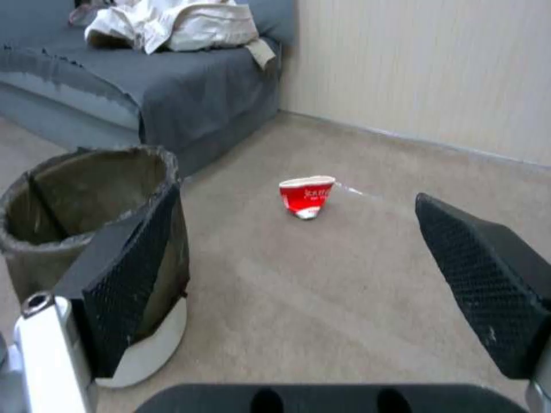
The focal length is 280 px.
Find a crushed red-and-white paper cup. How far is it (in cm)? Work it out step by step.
Location: (305, 195)
Edges: (282, 201), (329, 195)
Size in pixels = √((329 - 282)² + (201 - 195)²) = 47 px
Physical size ≈ 13.9 cm
Depth = focal length × physical size / size in pixels = 280 × 13.9 / 47 = 82.8 cm
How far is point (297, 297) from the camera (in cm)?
62.5
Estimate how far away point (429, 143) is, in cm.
119.1
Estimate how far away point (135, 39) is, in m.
1.03
